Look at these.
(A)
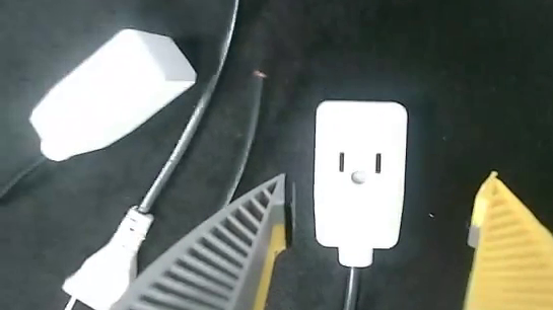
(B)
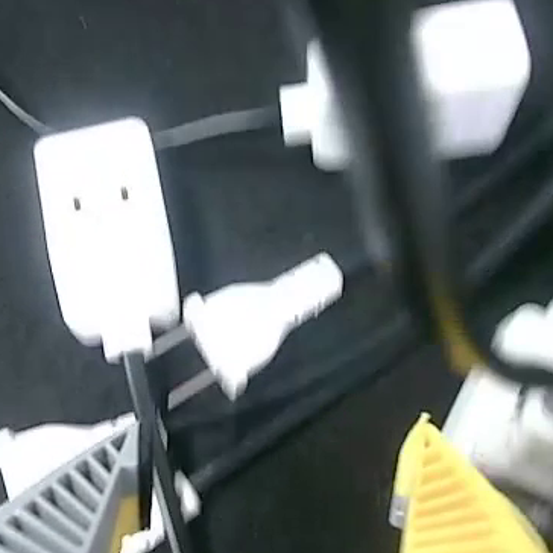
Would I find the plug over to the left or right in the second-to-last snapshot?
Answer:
right
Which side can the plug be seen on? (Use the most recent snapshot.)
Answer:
left
